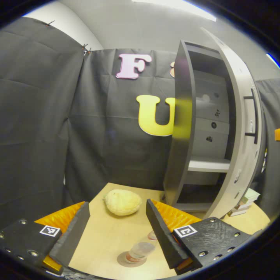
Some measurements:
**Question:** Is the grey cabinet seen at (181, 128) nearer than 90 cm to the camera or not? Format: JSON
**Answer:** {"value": true}

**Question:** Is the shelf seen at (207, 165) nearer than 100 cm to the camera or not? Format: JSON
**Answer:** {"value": true}

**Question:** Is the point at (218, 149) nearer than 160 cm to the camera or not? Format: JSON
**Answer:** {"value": true}

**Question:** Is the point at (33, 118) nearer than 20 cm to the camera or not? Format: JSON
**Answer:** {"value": false}

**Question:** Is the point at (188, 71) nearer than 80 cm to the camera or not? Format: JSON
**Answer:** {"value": true}

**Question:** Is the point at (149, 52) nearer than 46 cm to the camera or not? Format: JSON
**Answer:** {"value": false}

